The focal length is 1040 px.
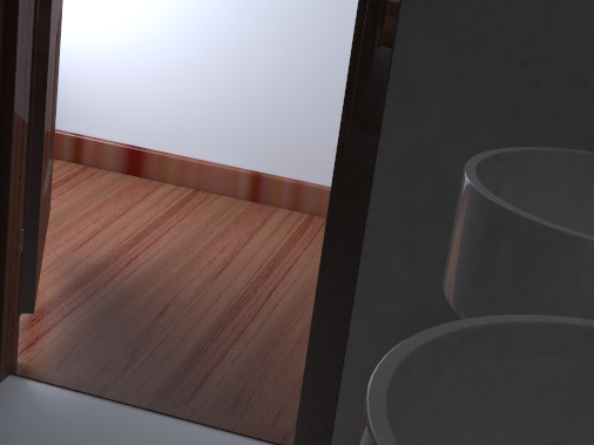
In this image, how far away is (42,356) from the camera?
2.50 meters

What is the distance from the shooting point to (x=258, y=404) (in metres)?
2.42

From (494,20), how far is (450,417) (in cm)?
100

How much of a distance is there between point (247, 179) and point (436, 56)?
1.92 meters

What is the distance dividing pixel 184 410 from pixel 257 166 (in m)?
1.47

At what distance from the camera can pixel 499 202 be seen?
124cm

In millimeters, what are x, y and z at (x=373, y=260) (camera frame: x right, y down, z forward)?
(145, 70, 1962)

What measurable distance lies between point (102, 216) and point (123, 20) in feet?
2.43

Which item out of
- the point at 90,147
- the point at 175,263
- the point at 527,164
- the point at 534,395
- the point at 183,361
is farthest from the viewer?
the point at 90,147

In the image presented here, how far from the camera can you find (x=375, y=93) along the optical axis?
1.86 m

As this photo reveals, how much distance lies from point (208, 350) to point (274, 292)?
42 centimetres

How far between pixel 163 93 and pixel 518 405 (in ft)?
9.47

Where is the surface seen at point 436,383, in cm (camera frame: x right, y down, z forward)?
(12, 14, 90)

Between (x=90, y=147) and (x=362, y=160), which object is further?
(x=90, y=147)

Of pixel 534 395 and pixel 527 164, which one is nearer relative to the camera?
pixel 534 395

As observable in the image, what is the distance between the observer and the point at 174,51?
11.9 ft

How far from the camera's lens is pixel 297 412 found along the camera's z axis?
2410 mm

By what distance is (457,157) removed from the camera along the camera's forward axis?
1.86 metres

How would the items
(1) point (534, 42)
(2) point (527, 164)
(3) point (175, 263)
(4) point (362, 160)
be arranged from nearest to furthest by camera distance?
(2) point (527, 164) < (1) point (534, 42) < (4) point (362, 160) < (3) point (175, 263)

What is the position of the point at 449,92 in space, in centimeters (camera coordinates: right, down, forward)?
(27, -23, 183)

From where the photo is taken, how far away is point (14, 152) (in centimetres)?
220

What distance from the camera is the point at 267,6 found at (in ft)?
11.5

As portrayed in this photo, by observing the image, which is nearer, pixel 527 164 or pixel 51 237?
pixel 527 164
